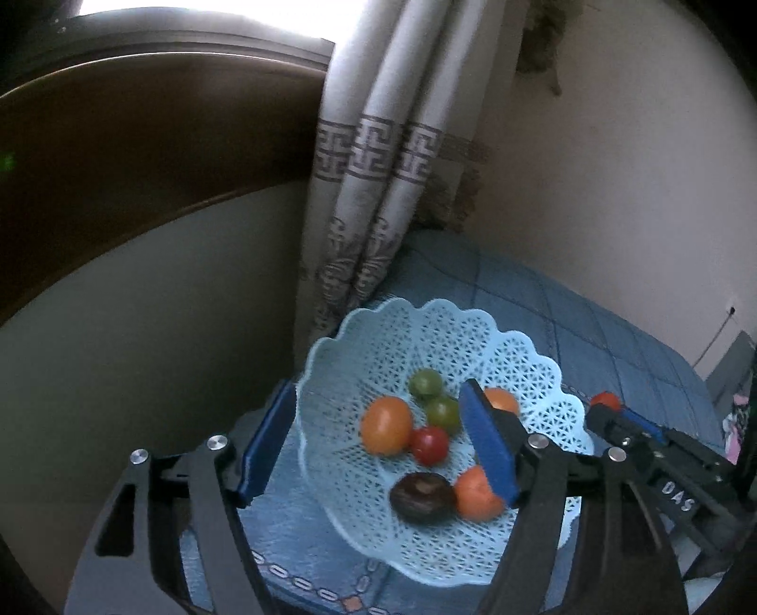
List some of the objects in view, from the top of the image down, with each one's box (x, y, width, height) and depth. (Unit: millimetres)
1. grey patterned curtain: [295, 0, 210, 360]; 170 mm
2. light blue plastic basket: [296, 299, 297, 288]; 228 mm
3. green fruit: [408, 369, 35, 32]; 216 mm
4. orange fruit: [484, 387, 35, 28]; 203 mm
5. green fruit: [424, 395, 37, 42]; 197 mm
6. orange fruit: [360, 396, 53, 60]; 174 mm
7. orange fruit: [454, 465, 52, 57]; 143 mm
8. dark brown fruit: [389, 472, 68, 52]; 143 mm

